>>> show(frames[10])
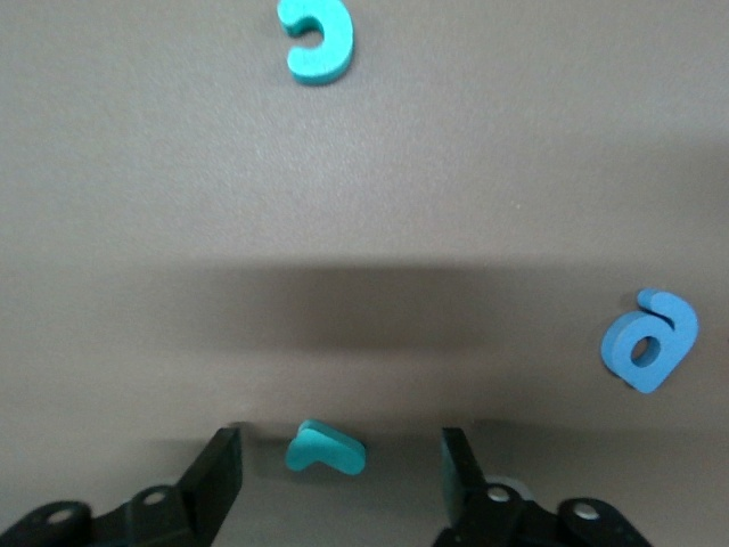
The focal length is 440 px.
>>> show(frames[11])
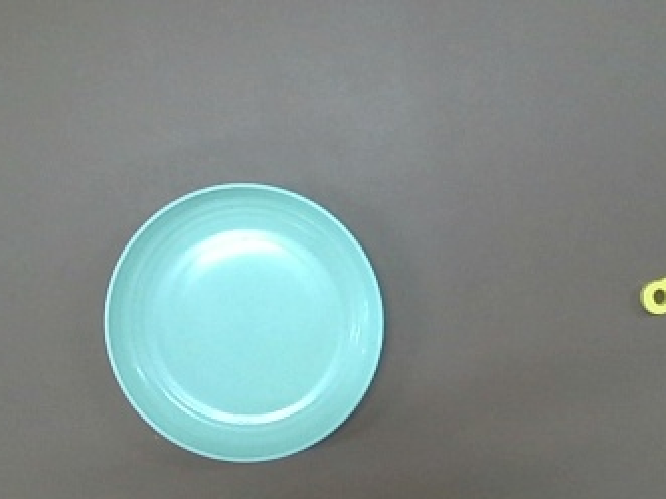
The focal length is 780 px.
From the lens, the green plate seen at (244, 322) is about 56.4 cm away.
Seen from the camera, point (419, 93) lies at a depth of 57.1 cm.
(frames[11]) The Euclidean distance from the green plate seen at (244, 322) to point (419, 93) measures 20.8 cm.
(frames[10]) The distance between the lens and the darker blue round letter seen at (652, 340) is 15.1 cm.
